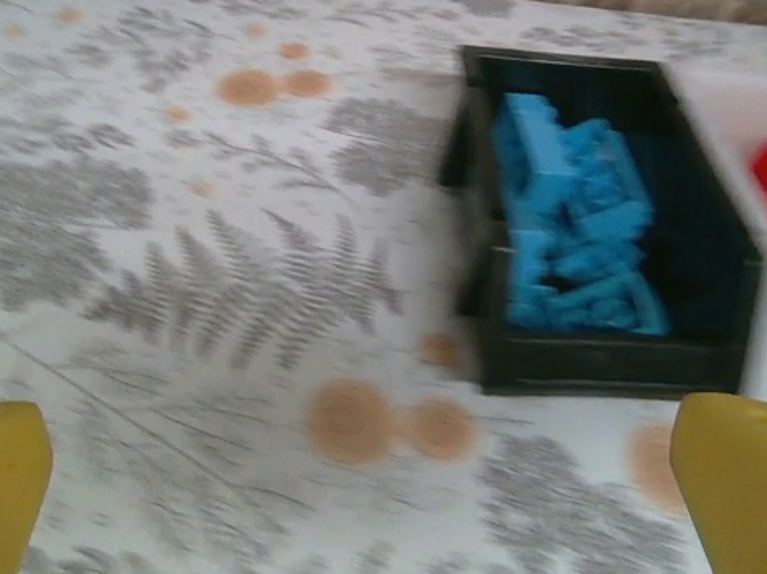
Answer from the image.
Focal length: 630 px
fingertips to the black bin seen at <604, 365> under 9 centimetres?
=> No.
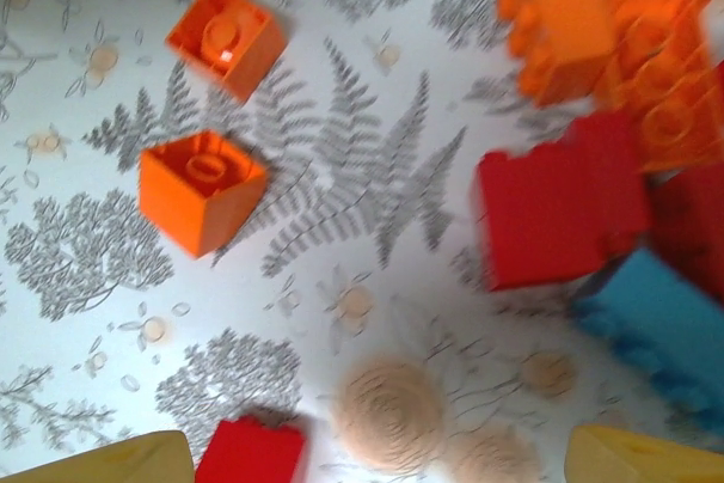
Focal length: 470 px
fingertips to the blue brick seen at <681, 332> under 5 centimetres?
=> No.
